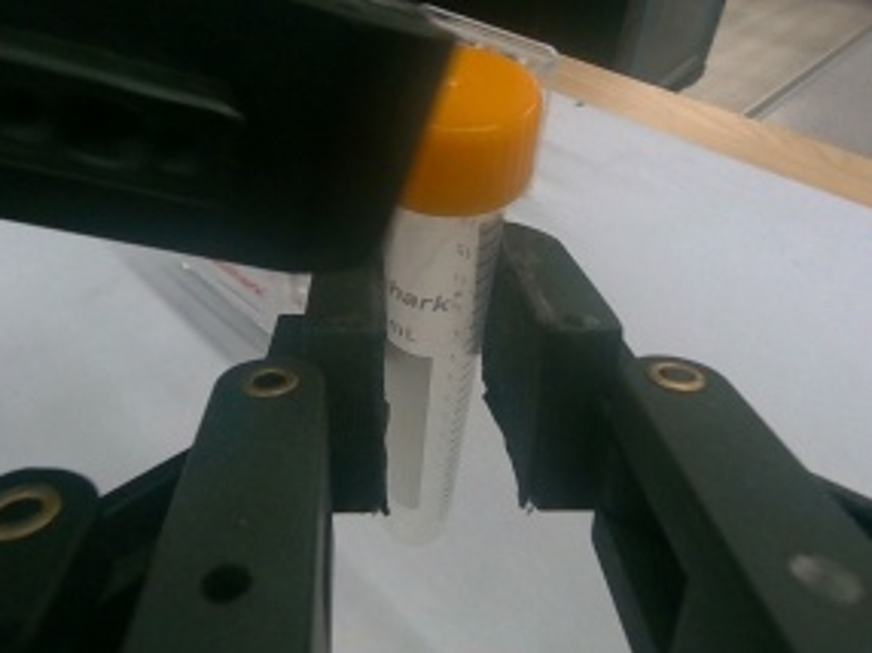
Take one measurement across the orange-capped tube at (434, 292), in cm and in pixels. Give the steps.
Actual size ~ 1.3 cm
Edge pixels: (389, 281), (484, 304)
Apparent size = sqrt((484 - 389)**2 + (304 - 281)**2) = 98 px
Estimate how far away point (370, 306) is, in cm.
8.2
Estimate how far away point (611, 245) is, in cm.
30.1
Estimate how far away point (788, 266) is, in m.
0.292
